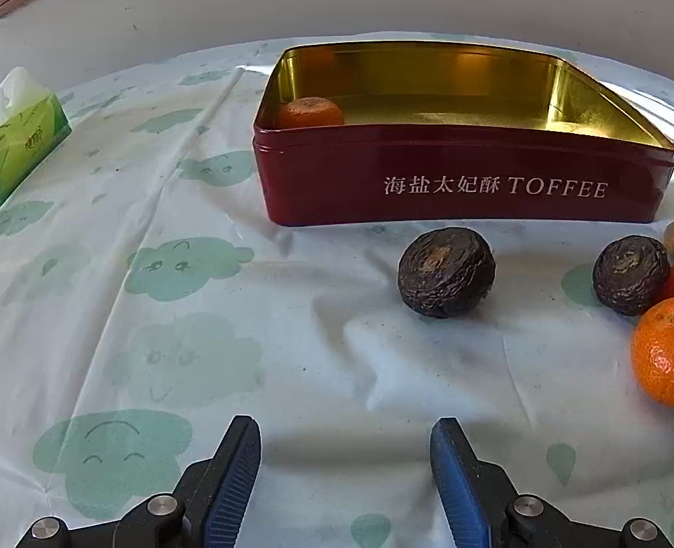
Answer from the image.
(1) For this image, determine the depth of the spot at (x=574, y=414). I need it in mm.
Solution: It's 121 mm away.
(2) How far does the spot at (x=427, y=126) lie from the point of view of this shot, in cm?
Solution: Estimated at 16.8 cm.
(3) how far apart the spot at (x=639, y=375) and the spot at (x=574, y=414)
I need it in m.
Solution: It comes to 0.031 m.
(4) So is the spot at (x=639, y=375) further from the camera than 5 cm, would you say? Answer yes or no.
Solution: Yes.
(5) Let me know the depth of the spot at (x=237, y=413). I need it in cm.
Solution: It's roughly 13.3 cm from the lens.
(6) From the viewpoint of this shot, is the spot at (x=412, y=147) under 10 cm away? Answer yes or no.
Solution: No.
